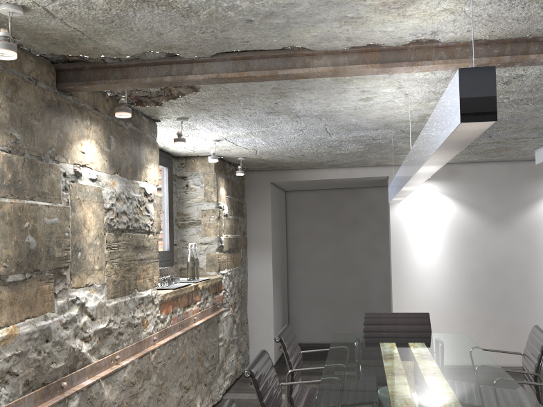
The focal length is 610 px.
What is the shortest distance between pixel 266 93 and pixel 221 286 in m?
2.67

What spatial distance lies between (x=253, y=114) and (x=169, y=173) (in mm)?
1768

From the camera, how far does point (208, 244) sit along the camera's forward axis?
549 centimetres

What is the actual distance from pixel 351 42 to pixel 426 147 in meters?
0.70

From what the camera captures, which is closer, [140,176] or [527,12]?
[527,12]

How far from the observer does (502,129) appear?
447cm

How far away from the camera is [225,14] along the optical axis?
81.1 inches

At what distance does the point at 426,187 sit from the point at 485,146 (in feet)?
4.26

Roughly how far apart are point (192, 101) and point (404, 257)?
12.7 ft

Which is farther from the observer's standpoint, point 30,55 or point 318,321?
point 318,321

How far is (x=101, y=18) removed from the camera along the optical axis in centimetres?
207

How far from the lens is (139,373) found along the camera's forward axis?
3.41m

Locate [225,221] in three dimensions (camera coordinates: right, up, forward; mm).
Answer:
(-432, -166, 5762)

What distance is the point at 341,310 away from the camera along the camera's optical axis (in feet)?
26.1

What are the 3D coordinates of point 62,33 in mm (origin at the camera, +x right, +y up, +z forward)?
(-747, 608, 2218)

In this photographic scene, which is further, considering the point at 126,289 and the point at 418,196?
the point at 418,196

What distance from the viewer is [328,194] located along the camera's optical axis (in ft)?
26.5

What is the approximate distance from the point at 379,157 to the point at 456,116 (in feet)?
15.4

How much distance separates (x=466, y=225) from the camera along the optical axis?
6480mm

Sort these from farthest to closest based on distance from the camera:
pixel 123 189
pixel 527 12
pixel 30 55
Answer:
pixel 123 189 → pixel 30 55 → pixel 527 12

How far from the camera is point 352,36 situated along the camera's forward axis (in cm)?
231

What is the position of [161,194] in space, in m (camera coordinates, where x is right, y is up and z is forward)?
(-0.92, 0.08, 5.15)

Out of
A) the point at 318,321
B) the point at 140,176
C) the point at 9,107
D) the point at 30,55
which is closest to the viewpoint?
the point at 9,107
